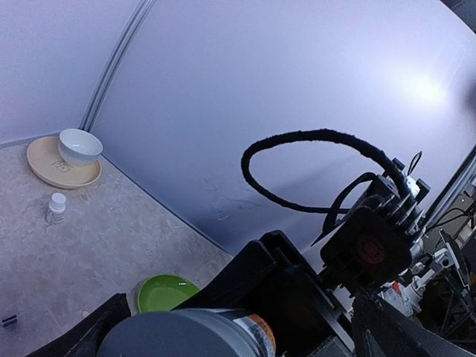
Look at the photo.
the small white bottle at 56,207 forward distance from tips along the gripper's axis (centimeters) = 27
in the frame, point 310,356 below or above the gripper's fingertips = below
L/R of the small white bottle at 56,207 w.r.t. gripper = left
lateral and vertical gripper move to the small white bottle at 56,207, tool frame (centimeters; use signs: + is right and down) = (-33, 13)
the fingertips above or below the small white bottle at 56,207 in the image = below
